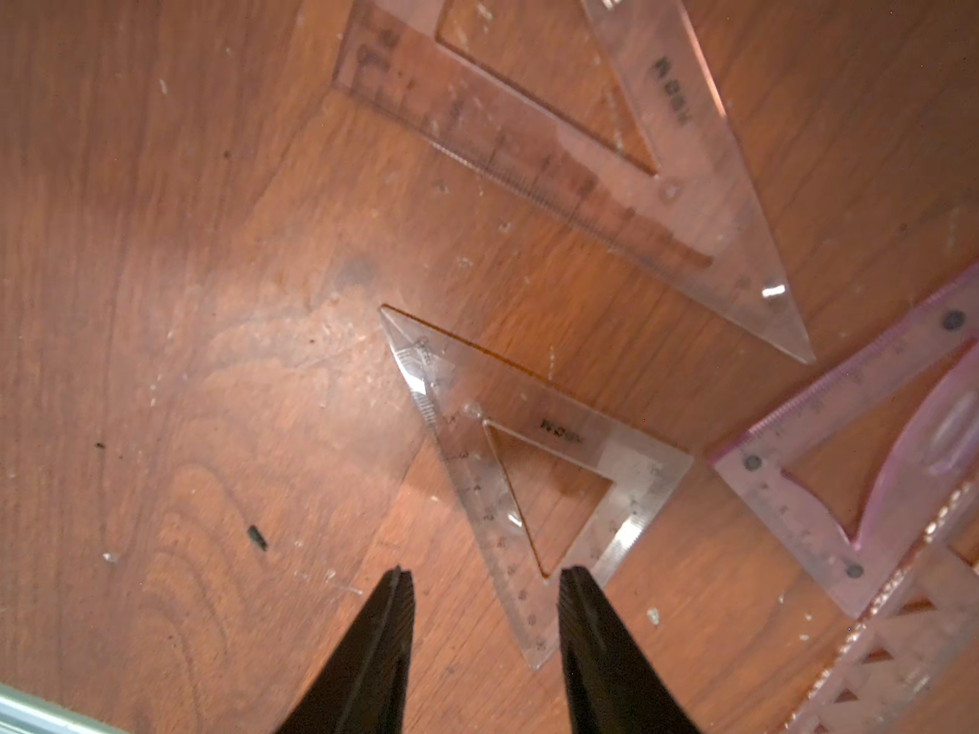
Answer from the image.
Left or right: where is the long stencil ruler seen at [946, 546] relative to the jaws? right
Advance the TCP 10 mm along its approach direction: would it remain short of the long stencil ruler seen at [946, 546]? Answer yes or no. yes
